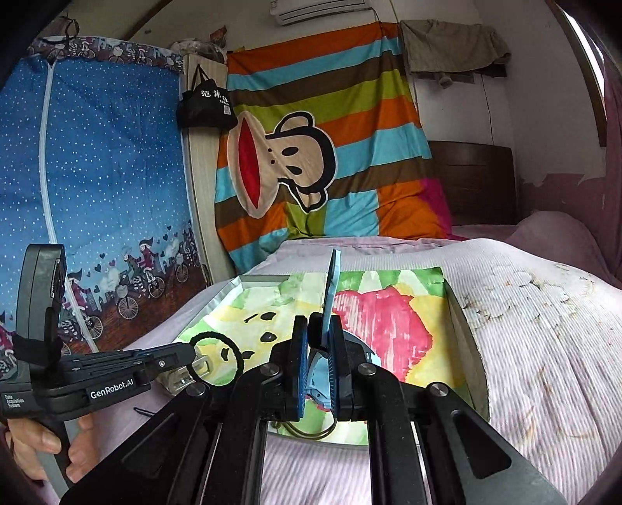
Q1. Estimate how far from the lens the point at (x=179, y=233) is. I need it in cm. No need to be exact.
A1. 102 cm

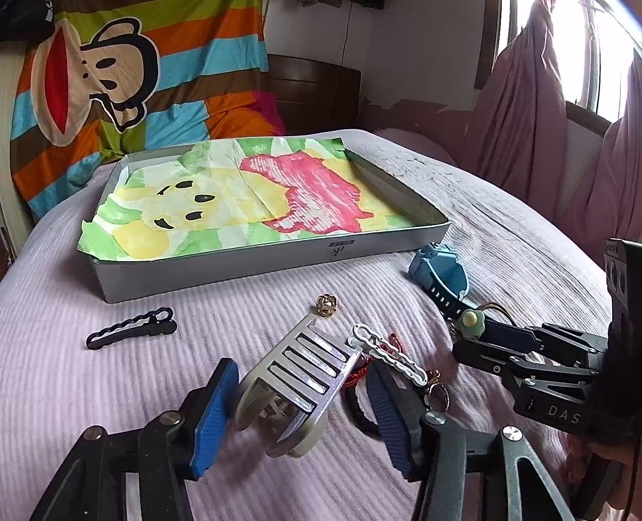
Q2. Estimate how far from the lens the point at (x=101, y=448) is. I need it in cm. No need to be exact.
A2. 4 cm

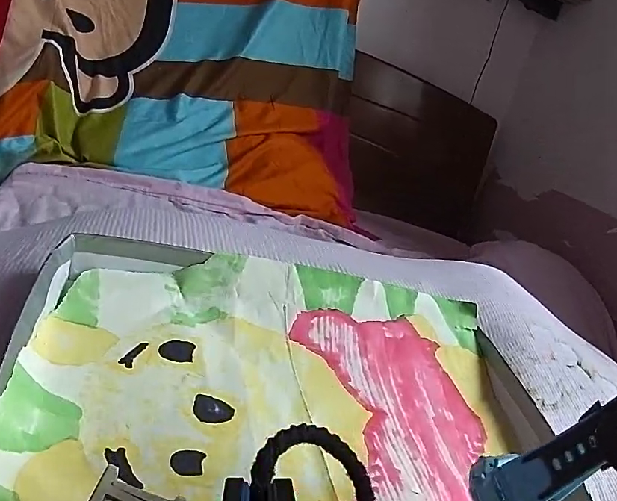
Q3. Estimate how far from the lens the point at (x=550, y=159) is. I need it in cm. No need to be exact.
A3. 144 cm

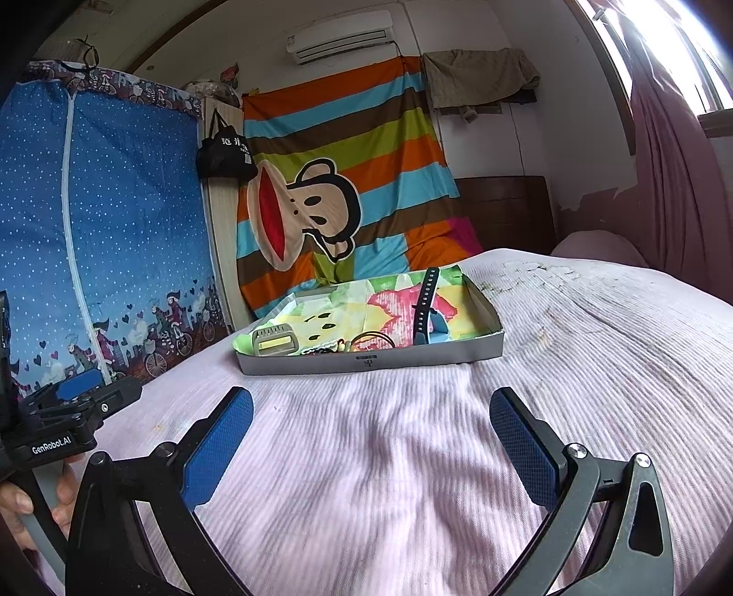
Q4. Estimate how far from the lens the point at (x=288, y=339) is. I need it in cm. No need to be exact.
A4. 36 cm

